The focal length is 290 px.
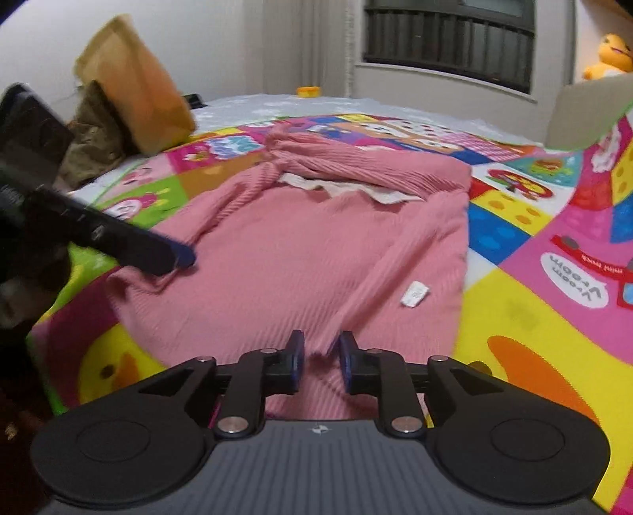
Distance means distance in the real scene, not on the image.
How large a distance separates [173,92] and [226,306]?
1.832 feet

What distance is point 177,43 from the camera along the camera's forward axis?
4.210 ft

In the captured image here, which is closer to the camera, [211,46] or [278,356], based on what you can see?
[278,356]

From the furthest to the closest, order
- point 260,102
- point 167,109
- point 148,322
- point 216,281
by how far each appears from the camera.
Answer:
point 260,102 > point 167,109 > point 216,281 > point 148,322

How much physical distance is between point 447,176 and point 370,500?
32.9 centimetres

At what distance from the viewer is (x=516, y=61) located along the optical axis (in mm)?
1423

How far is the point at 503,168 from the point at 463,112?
5.788 ft

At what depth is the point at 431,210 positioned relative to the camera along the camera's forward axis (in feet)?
0.814

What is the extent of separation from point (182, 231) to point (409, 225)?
0.638 ft

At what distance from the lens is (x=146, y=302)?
0.619 ft

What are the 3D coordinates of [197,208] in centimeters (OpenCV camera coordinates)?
(-11.7, -5.6, 26.1)

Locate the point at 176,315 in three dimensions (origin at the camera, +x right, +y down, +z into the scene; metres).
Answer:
(-0.097, 0.032, 0.181)

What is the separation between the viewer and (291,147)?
337mm

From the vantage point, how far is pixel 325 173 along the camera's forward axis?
311 millimetres

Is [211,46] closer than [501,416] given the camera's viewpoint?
No

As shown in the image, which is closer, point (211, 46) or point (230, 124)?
point (230, 124)

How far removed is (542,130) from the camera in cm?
148.9

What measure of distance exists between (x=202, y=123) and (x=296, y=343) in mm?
964

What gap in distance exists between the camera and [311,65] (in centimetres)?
211.9

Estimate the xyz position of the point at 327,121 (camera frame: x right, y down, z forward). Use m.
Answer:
(0.020, -0.393, 0.728)

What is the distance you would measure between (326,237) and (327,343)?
114mm

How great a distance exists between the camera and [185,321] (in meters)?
0.177

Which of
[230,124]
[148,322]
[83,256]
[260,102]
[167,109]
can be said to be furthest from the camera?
[260,102]
